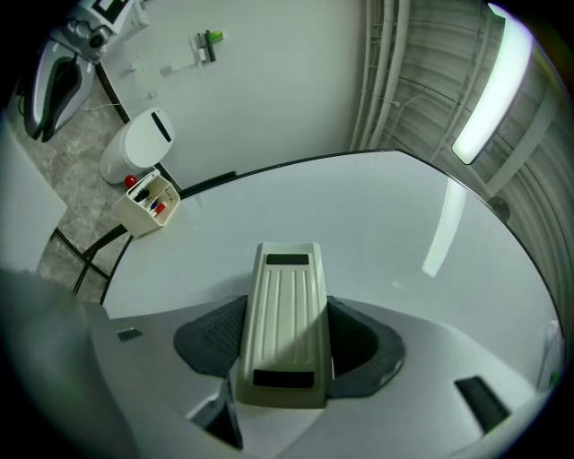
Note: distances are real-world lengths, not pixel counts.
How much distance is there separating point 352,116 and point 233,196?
2056mm

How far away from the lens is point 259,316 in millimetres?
85

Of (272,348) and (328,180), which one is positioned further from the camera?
(328,180)

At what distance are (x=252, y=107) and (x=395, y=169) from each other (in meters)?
1.515

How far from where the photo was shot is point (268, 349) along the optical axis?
70mm

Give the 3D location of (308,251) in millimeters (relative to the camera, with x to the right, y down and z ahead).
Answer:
(18, 19, 112)

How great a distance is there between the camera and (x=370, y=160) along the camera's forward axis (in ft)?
0.998

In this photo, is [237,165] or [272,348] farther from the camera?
[237,165]

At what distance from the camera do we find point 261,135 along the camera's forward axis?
1.389m

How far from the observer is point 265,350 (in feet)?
0.229

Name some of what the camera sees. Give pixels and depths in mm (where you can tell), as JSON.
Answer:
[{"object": "whiteboard", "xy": [359, 224]}, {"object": "eraser", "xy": [287, 318], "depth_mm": 84}]

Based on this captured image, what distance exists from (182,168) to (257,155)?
0.989m

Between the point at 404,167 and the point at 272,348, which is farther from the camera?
the point at 404,167

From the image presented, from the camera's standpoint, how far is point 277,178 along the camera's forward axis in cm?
28.0

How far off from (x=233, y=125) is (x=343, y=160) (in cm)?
147.6

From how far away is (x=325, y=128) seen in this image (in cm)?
148.6

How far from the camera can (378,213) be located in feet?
0.558

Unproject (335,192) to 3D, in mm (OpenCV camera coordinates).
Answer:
(80, -62, 215)
